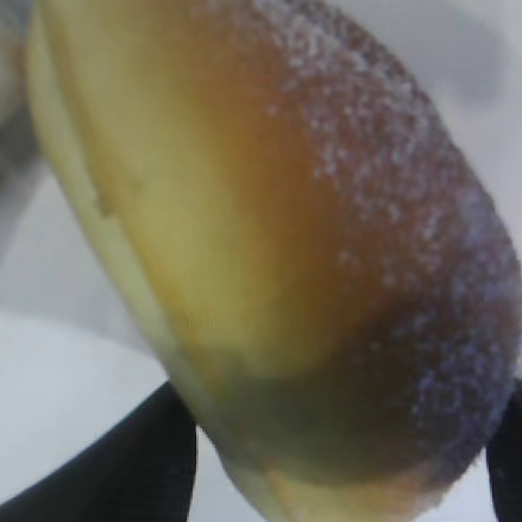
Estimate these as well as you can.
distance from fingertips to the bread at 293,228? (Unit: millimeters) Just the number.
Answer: 63
